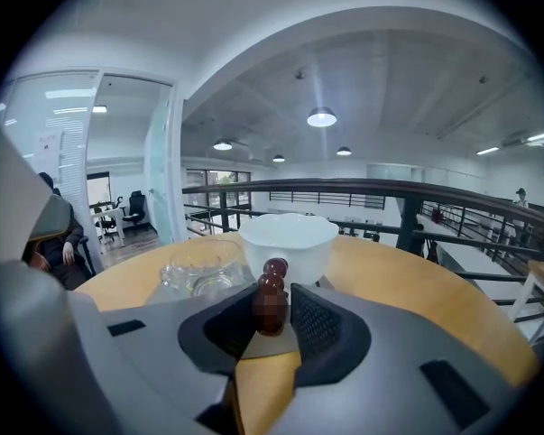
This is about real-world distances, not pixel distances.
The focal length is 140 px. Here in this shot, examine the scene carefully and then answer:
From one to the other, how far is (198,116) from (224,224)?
12.613 feet

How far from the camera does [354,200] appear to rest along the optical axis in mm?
5025

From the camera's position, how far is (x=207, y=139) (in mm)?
4188

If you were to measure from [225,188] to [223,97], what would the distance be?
3158 millimetres

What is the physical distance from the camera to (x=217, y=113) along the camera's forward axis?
319.7cm

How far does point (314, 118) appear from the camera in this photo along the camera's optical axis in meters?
1.941

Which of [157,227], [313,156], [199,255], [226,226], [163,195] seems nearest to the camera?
[199,255]

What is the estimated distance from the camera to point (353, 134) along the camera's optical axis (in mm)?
4233

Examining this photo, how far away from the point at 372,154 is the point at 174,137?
6015 mm

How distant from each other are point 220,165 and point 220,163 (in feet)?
0.576

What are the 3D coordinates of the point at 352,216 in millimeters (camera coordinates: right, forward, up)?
(3303, 5142, 68)

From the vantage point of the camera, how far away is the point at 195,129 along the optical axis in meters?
3.703

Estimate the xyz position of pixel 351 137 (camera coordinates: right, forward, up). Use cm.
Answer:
(301.1, 437.6, 308.5)

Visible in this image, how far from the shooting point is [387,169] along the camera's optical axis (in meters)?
4.431

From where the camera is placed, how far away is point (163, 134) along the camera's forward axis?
4.032 feet

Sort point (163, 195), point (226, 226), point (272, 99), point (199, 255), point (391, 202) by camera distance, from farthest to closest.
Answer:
point (391, 202)
point (272, 99)
point (163, 195)
point (226, 226)
point (199, 255)

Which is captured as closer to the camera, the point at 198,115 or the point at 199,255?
the point at 199,255

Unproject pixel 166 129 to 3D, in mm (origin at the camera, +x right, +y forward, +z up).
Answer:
(-1210, 1195, 1008)

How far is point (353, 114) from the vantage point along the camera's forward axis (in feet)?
10.686

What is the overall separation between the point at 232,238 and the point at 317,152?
18.489 feet

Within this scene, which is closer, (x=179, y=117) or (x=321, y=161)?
(x=179, y=117)

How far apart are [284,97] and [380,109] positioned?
2870mm

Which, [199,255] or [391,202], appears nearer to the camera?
[199,255]
